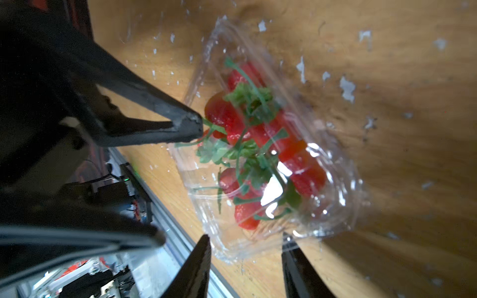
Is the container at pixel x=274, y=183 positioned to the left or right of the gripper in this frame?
right

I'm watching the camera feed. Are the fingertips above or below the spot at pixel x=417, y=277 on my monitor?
above

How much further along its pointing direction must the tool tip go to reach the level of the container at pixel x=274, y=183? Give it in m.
0.012 m

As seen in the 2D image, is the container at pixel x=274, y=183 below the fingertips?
no

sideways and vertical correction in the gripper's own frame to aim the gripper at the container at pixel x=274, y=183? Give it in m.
0.019 m right and 0.030 m up

